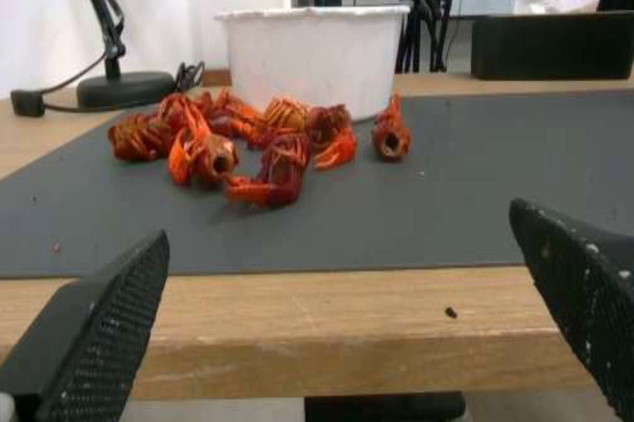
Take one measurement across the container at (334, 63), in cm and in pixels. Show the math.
Actual size: about 17.9 cm
Edges: (229, 66), (394, 62)
Apparent size = sqrt((394 - 229)^2 + (66 - 62)^2) = 165 px
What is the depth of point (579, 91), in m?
0.58
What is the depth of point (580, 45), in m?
0.64
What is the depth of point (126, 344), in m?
0.09
